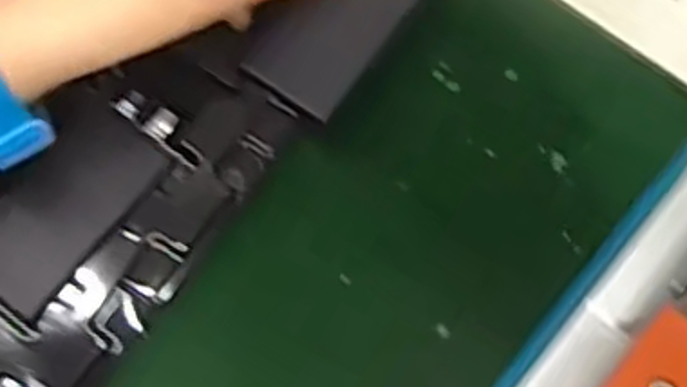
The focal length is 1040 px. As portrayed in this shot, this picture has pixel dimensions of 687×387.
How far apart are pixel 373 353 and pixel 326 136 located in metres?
0.09

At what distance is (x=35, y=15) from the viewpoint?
0.34m

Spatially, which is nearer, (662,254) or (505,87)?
(662,254)

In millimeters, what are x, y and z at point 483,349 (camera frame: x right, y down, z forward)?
(55, 61, 420)

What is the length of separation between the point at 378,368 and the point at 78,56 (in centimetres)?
17.0

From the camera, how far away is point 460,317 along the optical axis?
425 mm

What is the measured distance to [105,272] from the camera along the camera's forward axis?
39.3cm

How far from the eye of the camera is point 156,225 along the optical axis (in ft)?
1.31

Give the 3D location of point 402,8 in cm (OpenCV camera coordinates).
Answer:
(2.4, -7.6, 42.9)

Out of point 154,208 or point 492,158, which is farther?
point 492,158

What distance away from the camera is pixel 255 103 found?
0.42 meters

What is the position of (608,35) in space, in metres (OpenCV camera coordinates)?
(0.115, -0.069, 0.460)

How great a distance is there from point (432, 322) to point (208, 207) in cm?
10.1

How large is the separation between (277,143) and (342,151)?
1.24 inches

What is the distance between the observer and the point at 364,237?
43.3 centimetres

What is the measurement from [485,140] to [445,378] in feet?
0.33

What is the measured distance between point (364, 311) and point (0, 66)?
175 millimetres

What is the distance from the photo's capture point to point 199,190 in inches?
15.87

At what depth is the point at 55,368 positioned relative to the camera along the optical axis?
38.2 centimetres

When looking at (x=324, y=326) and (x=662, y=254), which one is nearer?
(x=662, y=254)

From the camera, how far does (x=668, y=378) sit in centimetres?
31.2
